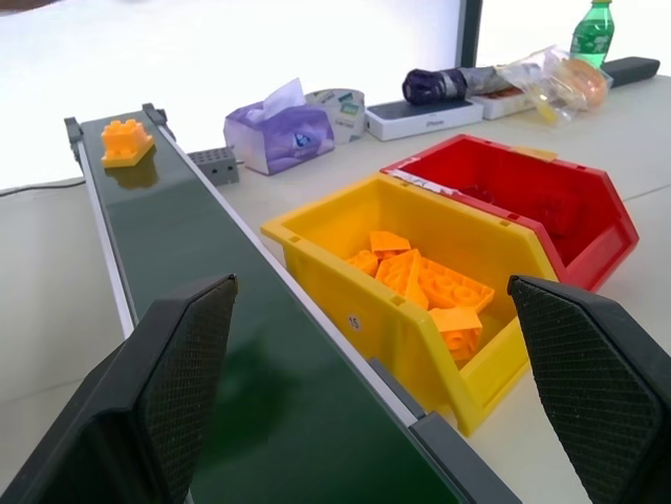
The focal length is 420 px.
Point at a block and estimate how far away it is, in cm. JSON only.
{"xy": [126, 142], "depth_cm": 42.6}
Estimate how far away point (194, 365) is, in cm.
7.4
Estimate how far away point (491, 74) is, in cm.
66.2
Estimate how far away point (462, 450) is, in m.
0.148
